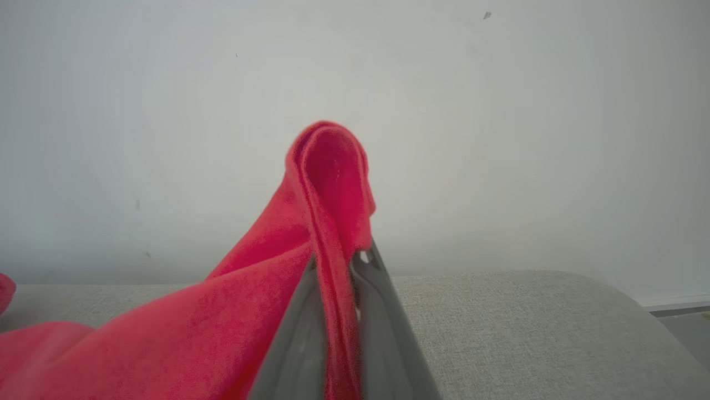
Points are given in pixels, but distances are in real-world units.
As the crow flies, the point at (540, 25) to the point at (128, 56) is 14.6 in.
From the viewpoint of this photo, the point at (540, 25) is 9.6 in away.
The estimated distance from the point at (420, 249) to the point at (647, 91) is 14.1 in.
Of the point at (647, 91) and the point at (128, 56), the more distant from the viewpoint is the point at (647, 91).
